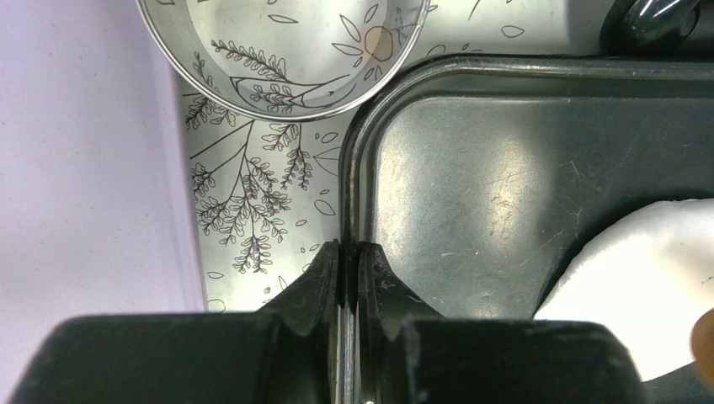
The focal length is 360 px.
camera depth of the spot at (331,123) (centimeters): 13.5
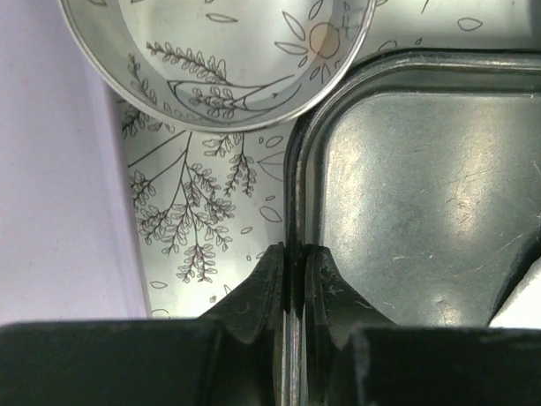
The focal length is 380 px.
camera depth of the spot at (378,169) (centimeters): 14.3
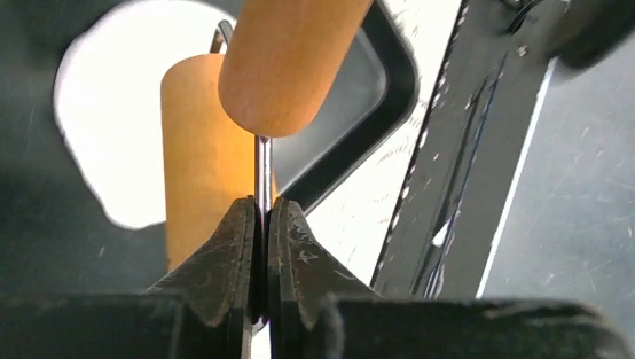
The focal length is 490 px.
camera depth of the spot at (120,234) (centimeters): 31.1
